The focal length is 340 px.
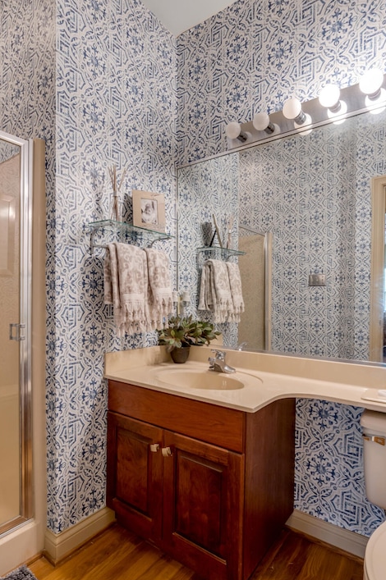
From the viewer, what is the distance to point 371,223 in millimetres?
1493

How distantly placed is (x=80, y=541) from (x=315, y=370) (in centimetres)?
133

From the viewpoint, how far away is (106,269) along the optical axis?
1.56 meters

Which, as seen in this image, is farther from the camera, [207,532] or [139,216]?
[139,216]

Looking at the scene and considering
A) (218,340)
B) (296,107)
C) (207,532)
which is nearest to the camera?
(207,532)

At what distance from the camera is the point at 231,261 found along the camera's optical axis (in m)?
1.93

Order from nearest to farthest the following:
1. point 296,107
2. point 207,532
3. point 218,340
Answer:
point 207,532
point 296,107
point 218,340

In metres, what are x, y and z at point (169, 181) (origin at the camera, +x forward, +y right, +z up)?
(2.10, -0.15, 0.67)

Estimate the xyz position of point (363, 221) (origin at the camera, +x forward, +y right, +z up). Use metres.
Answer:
(1.51, 0.73, 0.30)

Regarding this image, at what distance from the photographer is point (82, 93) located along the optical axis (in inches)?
61.5

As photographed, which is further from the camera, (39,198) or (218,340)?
(218,340)

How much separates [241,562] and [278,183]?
5.31 ft

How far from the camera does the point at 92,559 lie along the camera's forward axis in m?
1.48

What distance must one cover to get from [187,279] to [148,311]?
1.62ft

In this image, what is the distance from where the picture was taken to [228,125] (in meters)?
1.80

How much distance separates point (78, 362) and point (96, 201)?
0.77 m

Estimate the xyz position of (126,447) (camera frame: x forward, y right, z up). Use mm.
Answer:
(1601, -319, -739)

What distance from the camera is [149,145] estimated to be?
1.95m

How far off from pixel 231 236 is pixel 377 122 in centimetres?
83

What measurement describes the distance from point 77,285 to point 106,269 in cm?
15

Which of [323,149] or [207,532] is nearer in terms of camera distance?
[207,532]

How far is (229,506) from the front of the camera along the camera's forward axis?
1259mm

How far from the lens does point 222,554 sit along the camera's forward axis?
4.22 feet
